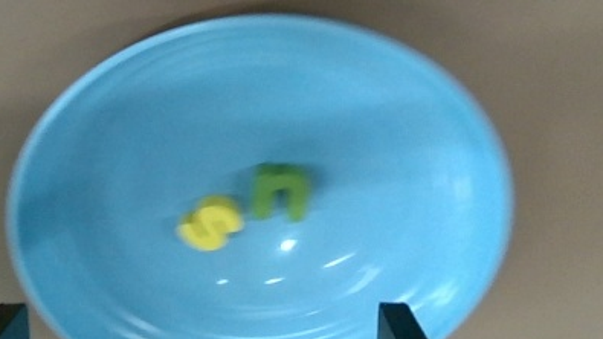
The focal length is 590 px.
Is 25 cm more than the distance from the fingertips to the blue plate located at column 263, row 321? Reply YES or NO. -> YES
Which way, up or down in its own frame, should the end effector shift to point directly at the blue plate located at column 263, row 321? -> down
